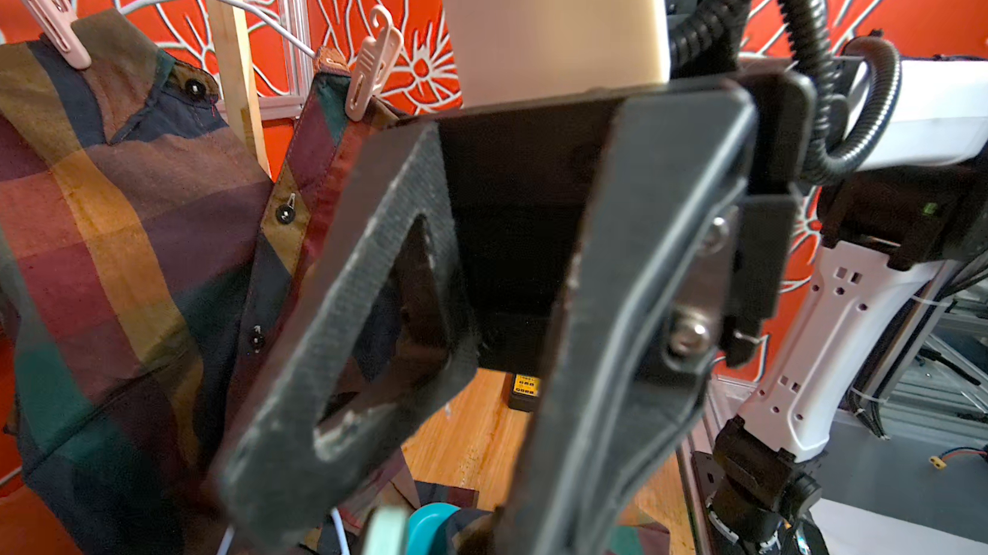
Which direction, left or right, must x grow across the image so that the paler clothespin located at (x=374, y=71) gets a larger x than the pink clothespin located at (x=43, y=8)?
Right.
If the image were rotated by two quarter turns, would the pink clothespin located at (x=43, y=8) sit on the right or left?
Right.
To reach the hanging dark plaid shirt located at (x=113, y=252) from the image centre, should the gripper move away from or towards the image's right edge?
Away from.
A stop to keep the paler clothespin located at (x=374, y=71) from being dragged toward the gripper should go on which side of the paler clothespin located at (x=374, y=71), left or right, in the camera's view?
Right.
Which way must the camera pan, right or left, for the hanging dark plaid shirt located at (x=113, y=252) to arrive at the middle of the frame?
Left.
